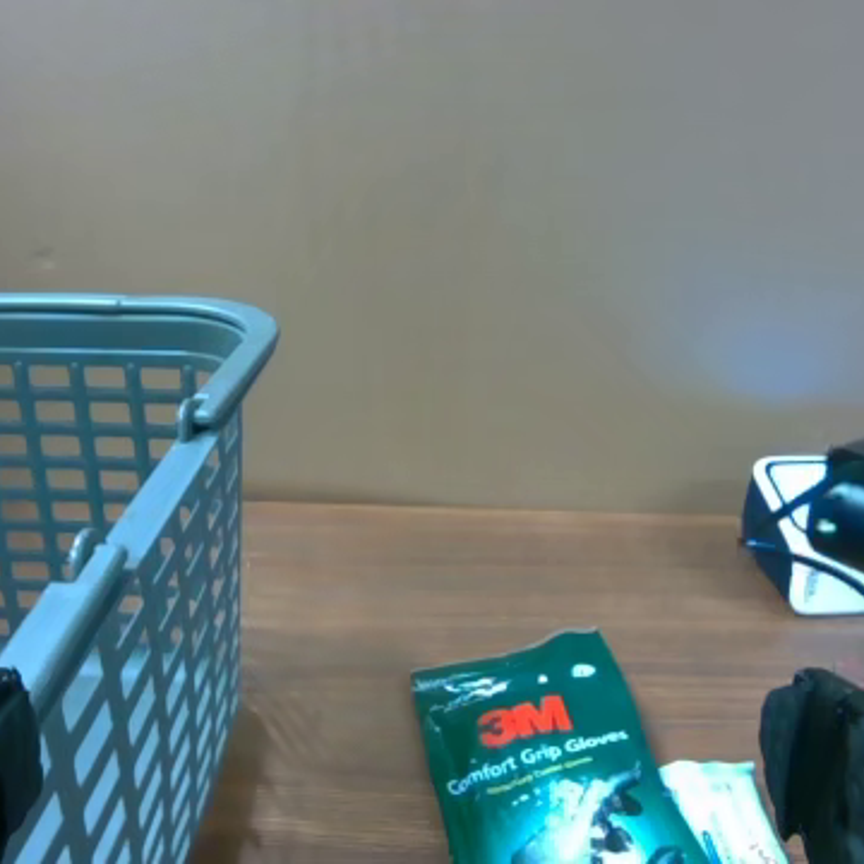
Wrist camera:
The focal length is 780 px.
The approach-axis offset between the TCP and the packet at (550, 793) is twenty-three centimetres.
In the left-right direction, the packet at (550, 793) is displaced from the claw by eight centimetres right.
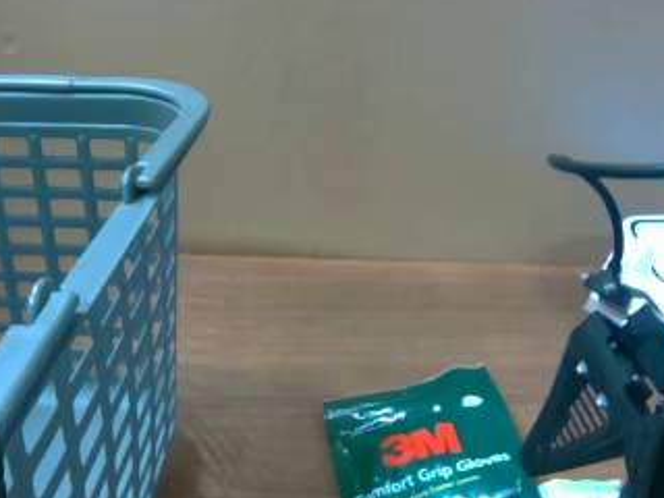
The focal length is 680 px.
The approach-axis offset between the TCP and the packet at (440, 496) is twenty-four centimetres.
In the left-right direction, the packet at (440, 496) is displaced from the claw by eight centimetres right.
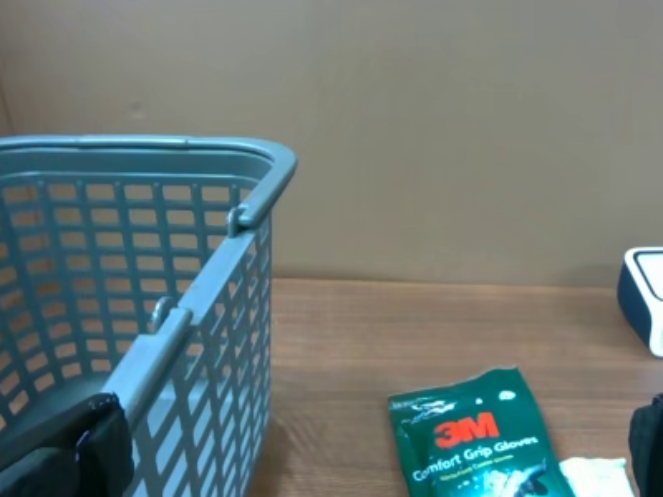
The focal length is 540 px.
The approach-axis offset between the TCP and the packet at (484, 479) is twenty-three centimetres.
In the left-right direction, the packet at (484, 479) is displaced from the claw by eight centimetres right.
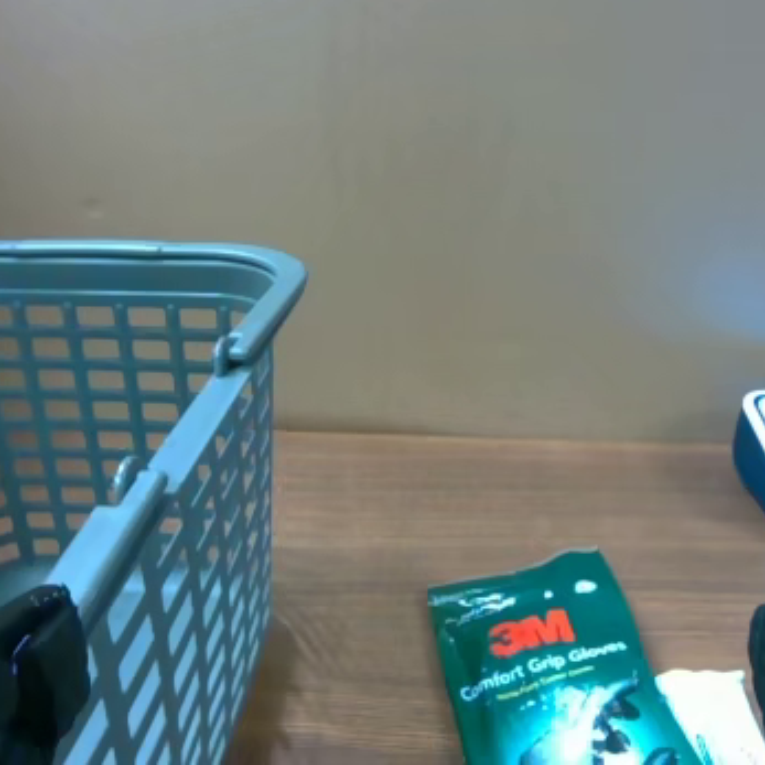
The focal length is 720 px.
The approach-axis offset between the TCP and the packet at (556, 699) is twenty-three centimetres.
In the left-right direction, the packet at (556, 699) is displaced from the claw by eight centimetres right.
